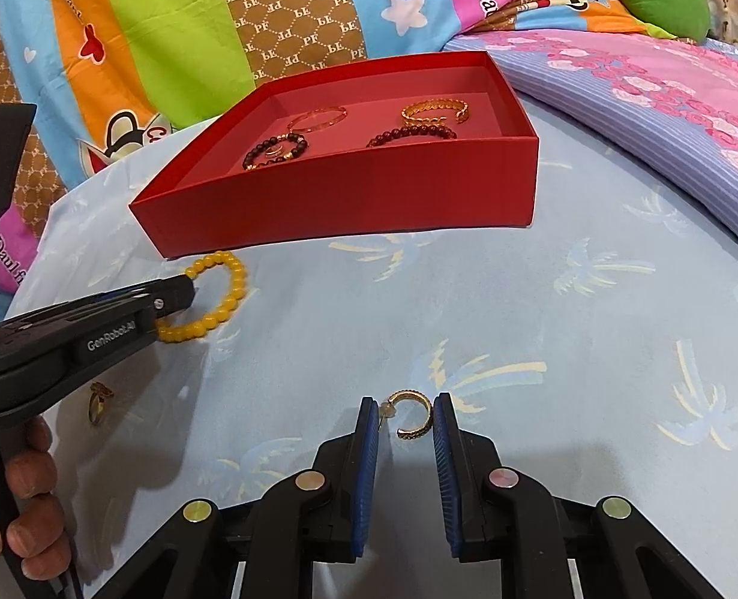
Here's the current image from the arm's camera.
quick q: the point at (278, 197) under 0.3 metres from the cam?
Yes

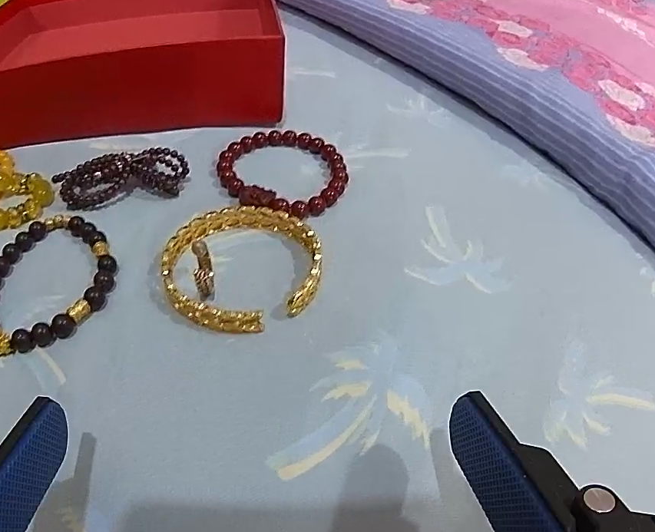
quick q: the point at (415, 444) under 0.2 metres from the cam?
Yes

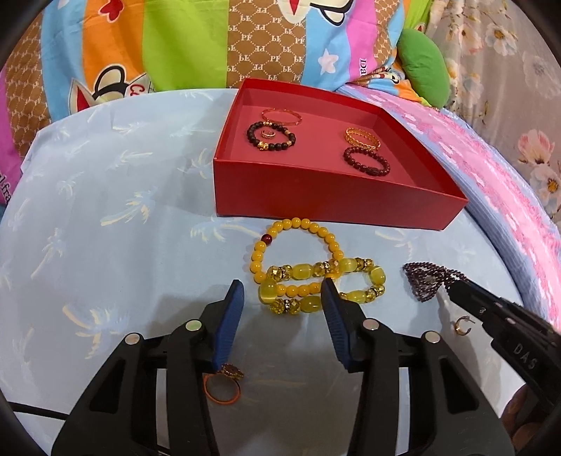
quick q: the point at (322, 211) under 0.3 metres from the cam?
Yes

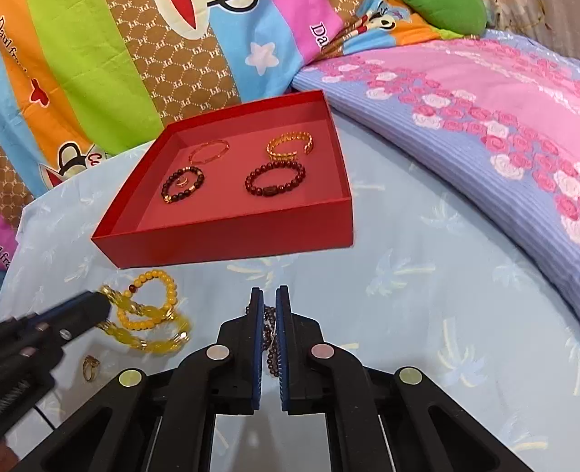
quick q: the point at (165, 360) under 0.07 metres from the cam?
No

